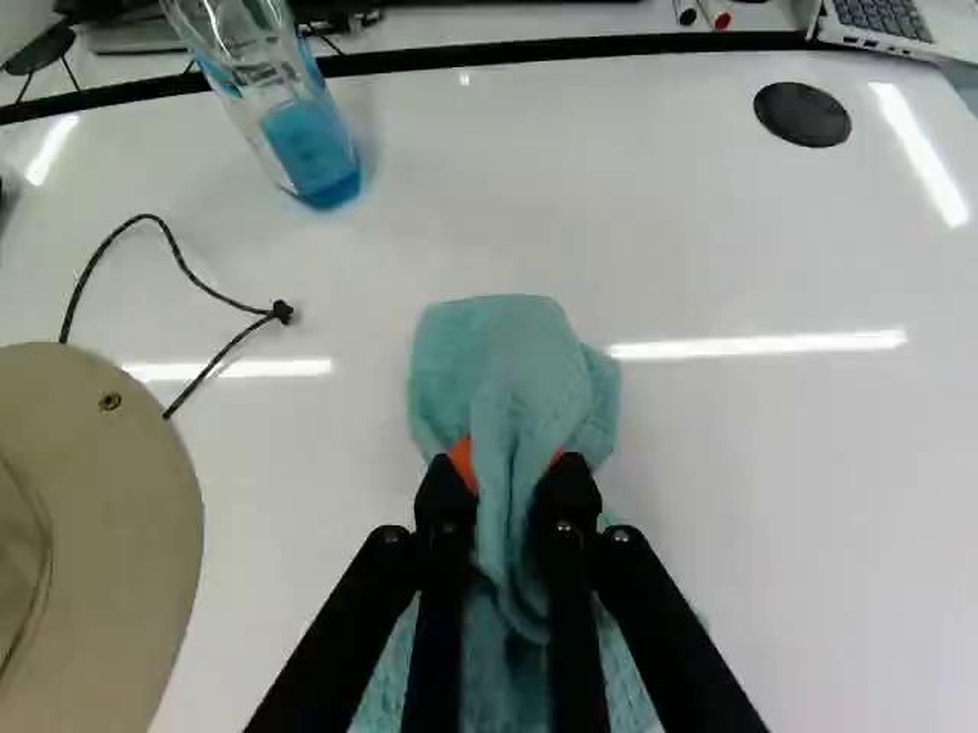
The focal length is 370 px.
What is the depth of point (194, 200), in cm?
31.5
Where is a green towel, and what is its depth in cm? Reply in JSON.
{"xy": [505, 374], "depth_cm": 14.0}
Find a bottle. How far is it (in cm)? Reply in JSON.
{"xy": [252, 57], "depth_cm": 20.7}
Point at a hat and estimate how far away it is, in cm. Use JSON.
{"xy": [100, 497], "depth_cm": 22.5}
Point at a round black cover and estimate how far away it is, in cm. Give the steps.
Pixel: (799, 113)
Edge pixels: (756, 99), (850, 130)
Size in pixels = √((850 - 756)² + (130 - 99)²) = 99 px
Physical size ≈ 9.0 cm
Distance from the camera = focal length × physical size / size in pixels = 370 × 9.0 / 99 = 33.6 cm
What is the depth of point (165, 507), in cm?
22.5
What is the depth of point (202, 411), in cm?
25.1
